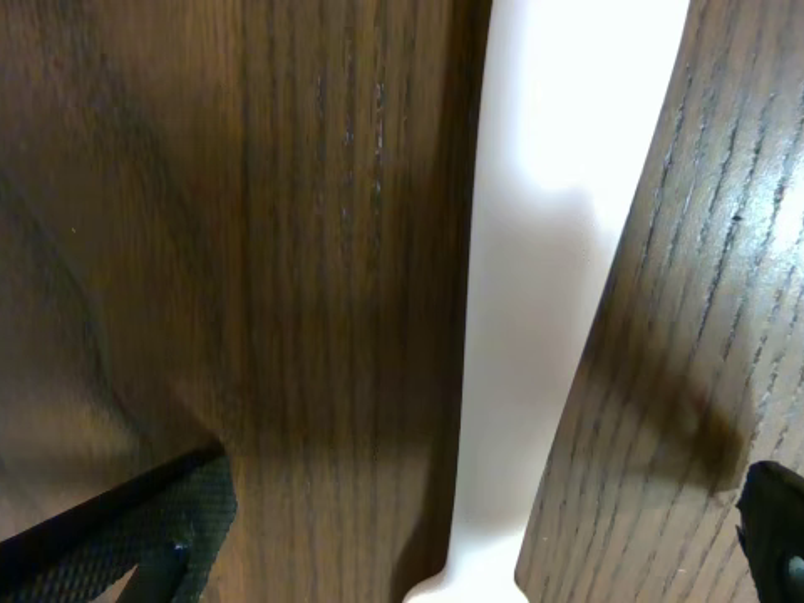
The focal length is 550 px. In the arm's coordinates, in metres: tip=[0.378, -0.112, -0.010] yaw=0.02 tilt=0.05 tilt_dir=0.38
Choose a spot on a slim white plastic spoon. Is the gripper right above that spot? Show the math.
Slim white plastic spoon: at (582, 56)
Spot straight below the gripper: (480, 486)
Error right in the image: about 0.012 m
Error up in the image: about 0.071 m
Image right, in the arm's axes = (cos(yaw), sin(yaw)) = (cos(0.02), sin(0.02)) = (1.000, 0.020)
Image up, in the arm's axes = (-sin(yaw), cos(yaw)) = (-0.020, 1.000)
Move = error right * image right + error up * image up = 0.012 * (1.000, 0.020) + 0.071 * (-0.020, 1.000) = (0.011, 0.071) m
Goal = tip + move = (0.378, -0.112) + (0.011, 0.071) = (0.389, -0.041) m
Length of the move = sqrt(0.011^2 + 0.071^2) = 0.072 m
Lined up (within 0.02 m)? 0.072 >= 0.02, so no
